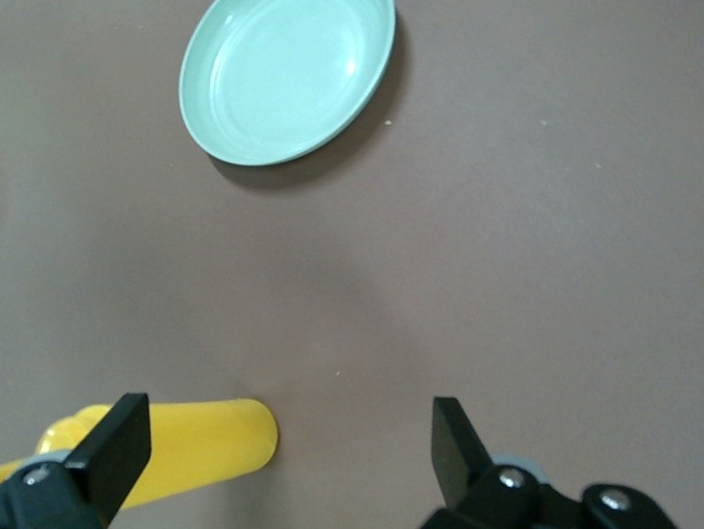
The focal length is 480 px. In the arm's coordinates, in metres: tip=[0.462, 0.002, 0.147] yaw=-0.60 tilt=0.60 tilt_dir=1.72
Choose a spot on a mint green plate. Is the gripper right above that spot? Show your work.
Mint green plate: at (287, 55)
Where the gripper would land: (415, 396)
Error right in the image ≈ -0.087 m
Error up in the image ≈ 0.276 m
Image right, in the arm's axes = (cos(yaw), sin(yaw)) = (cos(-0.60), sin(-0.60)) = (0.825, -0.565)
Image up, in the arm's axes = (-sin(yaw), cos(yaw)) = (0.565, 0.825)
Move = error right × image right + error up × image up = -0.087 × (0.825, -0.565) + 0.276 × (0.565, 0.825) = (0.084, 0.277) m
Goal = tip + move = (0.462, 0.002) + (0.084, 0.277) = (0.546, 0.279) m
Distance to move = √(0.084² + 0.277²) = 0.289 m
Lined up (within 0.02 m)? 0.289 ≥ 0.02, so no
